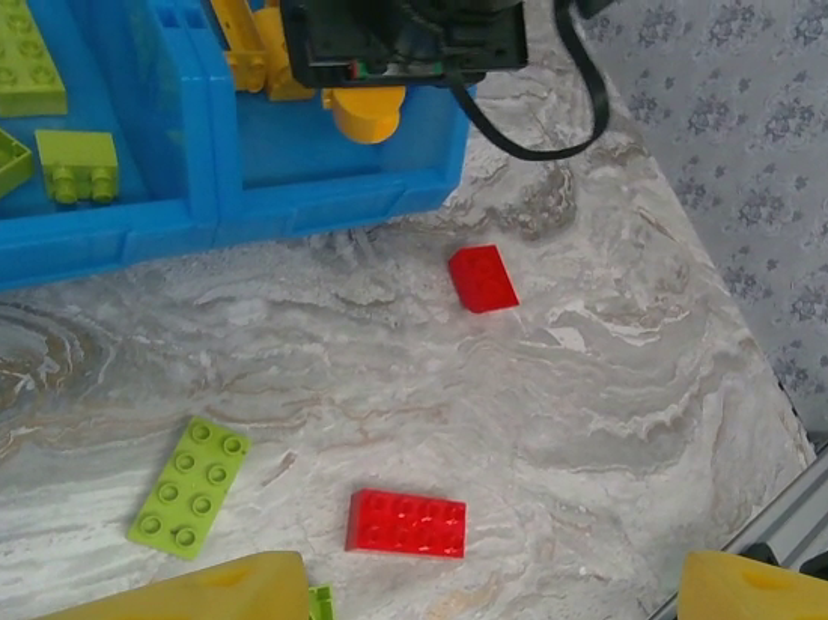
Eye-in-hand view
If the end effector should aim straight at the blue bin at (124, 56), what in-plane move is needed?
Correction is 17.9 centimetres to the left and 8.4 centimetres up.
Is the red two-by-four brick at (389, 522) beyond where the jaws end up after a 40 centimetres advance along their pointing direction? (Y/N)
N
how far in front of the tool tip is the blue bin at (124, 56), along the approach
24.9 centimetres along the approach axis.
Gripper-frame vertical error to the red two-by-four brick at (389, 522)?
The TCP, moving up or down in the gripper's own frame to center on the red two-by-four brick at (389, 522), needs to go 14.3 centimetres down.
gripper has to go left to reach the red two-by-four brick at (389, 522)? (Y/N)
Y
